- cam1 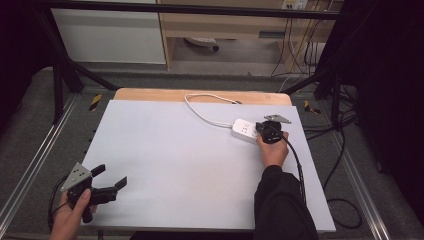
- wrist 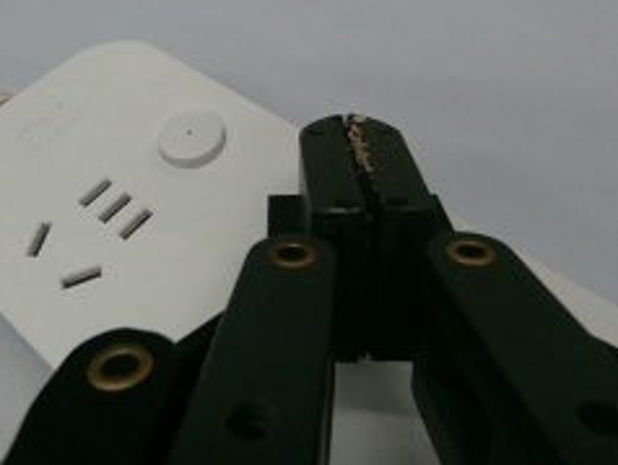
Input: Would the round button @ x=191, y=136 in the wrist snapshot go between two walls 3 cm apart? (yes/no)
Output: yes
